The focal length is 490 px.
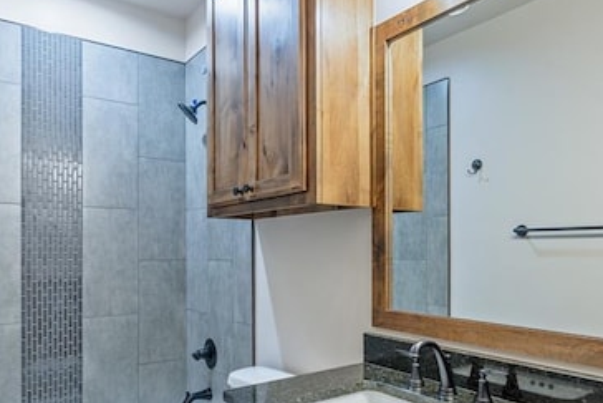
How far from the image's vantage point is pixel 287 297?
79.4 inches

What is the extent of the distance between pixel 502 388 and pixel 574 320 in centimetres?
24

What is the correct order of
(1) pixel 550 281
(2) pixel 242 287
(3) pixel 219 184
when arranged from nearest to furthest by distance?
(1) pixel 550 281 < (3) pixel 219 184 < (2) pixel 242 287

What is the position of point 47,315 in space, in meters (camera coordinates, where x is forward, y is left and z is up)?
(2.43, 1.31, -0.59)

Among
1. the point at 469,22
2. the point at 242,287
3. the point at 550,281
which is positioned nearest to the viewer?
the point at 550,281

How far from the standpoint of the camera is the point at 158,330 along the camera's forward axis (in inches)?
109

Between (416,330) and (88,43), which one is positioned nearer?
(416,330)

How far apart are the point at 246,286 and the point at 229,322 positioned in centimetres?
28

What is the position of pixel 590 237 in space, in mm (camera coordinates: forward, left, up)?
(1111, -651, -87)

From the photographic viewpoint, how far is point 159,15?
2982 mm

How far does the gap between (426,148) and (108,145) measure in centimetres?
188

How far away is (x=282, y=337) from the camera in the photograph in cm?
204

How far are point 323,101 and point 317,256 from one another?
623 mm

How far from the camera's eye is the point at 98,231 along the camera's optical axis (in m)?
2.63

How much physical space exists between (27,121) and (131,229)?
747 mm

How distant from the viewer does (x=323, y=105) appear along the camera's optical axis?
1.50m

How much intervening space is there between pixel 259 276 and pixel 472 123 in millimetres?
1197

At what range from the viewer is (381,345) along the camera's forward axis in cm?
152

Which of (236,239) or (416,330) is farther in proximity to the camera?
(236,239)

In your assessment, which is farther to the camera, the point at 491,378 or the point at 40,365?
the point at 40,365

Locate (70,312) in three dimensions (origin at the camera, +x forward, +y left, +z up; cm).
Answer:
(250, 123, -59)

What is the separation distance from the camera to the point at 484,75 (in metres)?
1.39

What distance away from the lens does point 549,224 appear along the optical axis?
1.20m
